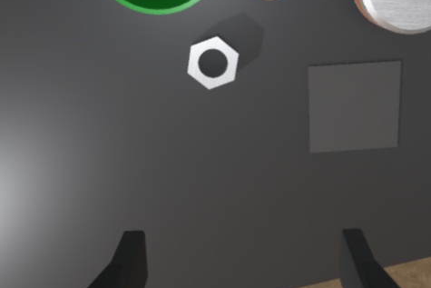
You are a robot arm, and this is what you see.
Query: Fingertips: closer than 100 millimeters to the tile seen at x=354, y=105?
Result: Nope.
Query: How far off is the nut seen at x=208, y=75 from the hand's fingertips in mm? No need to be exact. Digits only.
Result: 238
